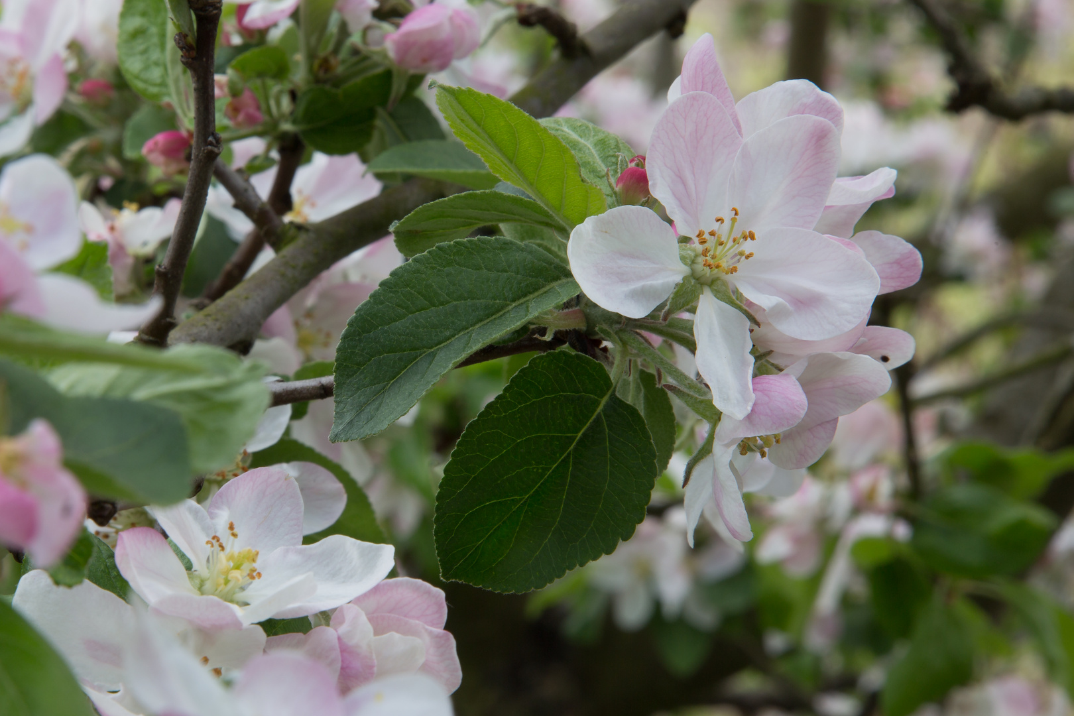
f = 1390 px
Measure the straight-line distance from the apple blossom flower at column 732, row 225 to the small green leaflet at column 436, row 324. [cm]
4.9cm
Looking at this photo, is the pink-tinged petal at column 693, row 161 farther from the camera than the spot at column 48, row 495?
yes
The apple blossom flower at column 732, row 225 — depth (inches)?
8.6in
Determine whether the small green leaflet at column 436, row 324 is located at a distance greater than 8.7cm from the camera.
yes
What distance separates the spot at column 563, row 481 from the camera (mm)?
222mm
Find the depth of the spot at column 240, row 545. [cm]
21.8cm
